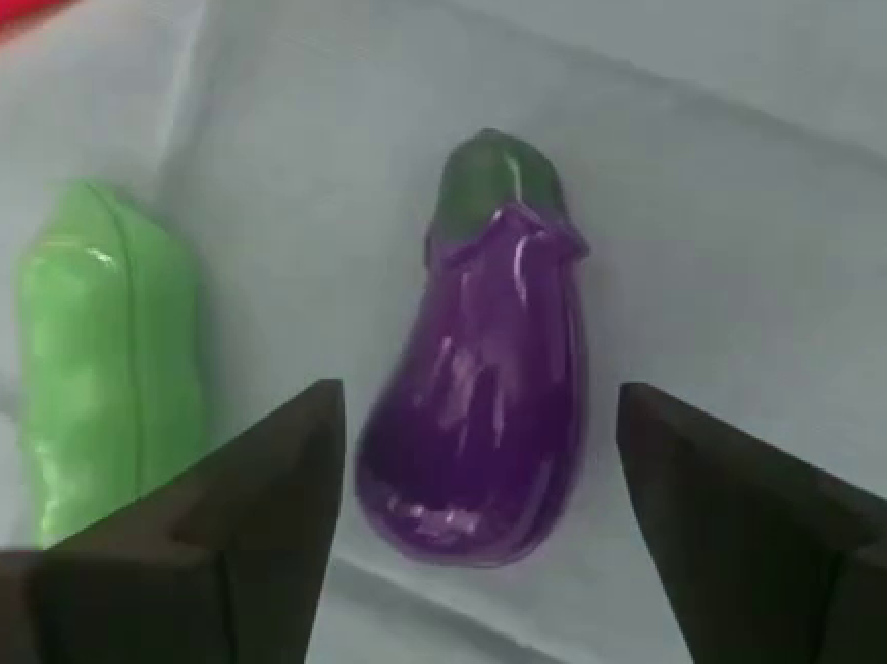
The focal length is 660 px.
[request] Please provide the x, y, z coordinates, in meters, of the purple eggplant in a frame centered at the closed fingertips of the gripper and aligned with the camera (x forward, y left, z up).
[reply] (-0.005, 0.004, 0.004)
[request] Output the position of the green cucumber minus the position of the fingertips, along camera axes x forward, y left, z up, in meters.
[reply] (0.007, 0.068, 0.009)
